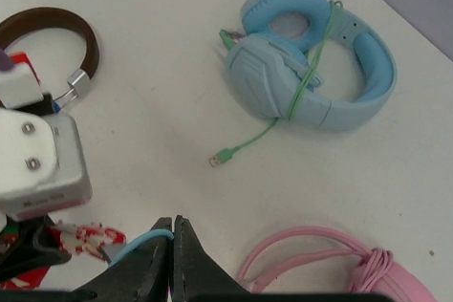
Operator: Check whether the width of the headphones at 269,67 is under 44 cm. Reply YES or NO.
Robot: YES
